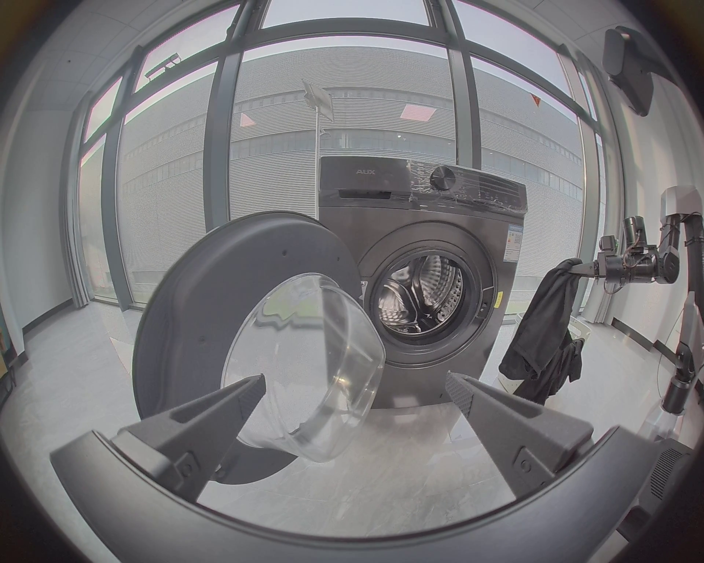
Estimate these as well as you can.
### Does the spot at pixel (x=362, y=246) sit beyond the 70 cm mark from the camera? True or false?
False.

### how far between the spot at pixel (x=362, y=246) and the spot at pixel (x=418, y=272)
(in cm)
40.5 cm.

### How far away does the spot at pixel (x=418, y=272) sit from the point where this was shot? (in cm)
77.1 cm.

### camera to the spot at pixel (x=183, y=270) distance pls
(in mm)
130 mm.

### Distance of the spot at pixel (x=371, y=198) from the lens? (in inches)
16.5 in.

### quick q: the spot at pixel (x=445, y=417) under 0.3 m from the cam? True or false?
False.

